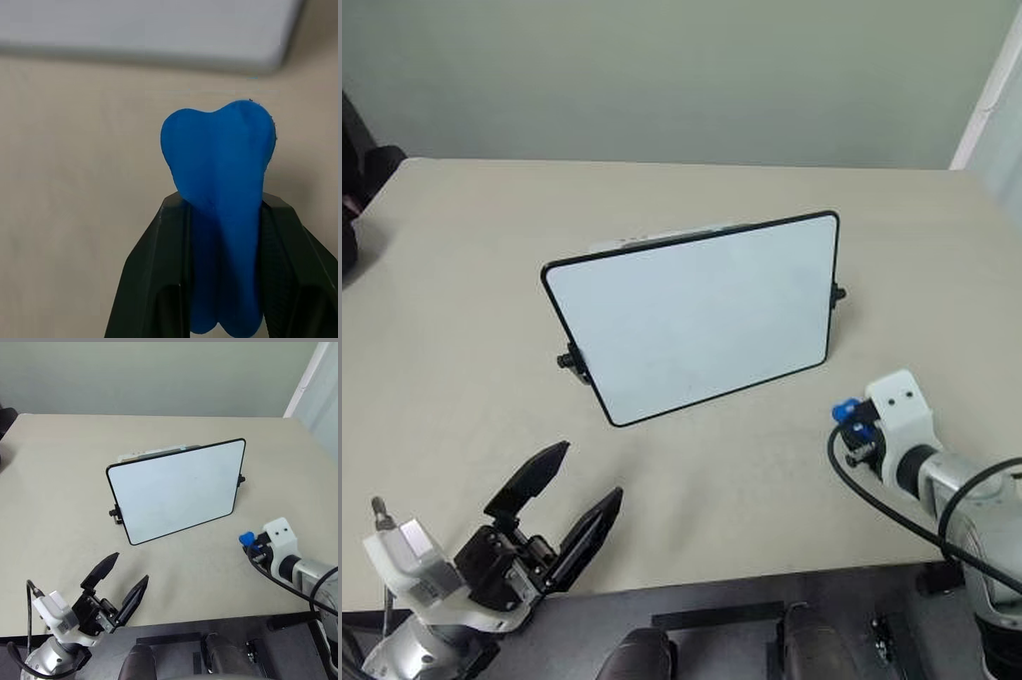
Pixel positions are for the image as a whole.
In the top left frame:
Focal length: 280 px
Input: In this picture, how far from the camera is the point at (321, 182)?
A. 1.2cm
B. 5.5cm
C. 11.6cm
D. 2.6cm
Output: C. 11.6cm
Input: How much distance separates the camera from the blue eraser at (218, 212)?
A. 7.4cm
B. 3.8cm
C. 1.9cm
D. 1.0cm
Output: A. 7.4cm
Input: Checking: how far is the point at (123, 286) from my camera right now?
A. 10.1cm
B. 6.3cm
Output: B. 6.3cm
